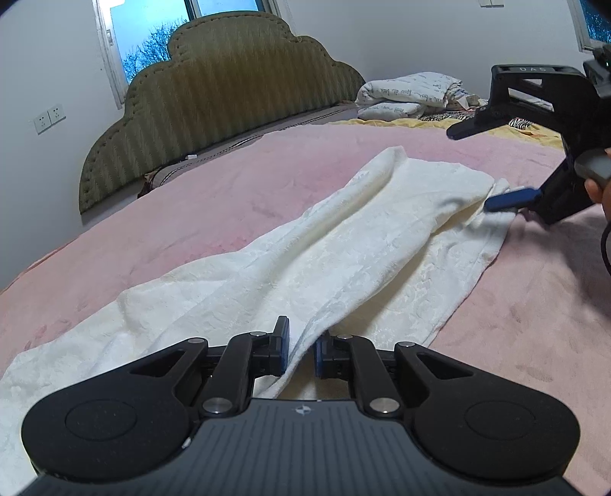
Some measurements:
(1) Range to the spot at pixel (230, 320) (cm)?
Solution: 16.6 centimetres
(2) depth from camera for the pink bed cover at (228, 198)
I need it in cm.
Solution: 38.2 centimetres
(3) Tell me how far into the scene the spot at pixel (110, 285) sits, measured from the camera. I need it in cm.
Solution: 28.1 centimetres
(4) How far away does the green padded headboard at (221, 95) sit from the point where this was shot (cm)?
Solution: 124.8 centimetres
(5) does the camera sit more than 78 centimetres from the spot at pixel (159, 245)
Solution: Nope
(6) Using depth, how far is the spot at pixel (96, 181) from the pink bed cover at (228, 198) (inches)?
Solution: 43.0 inches
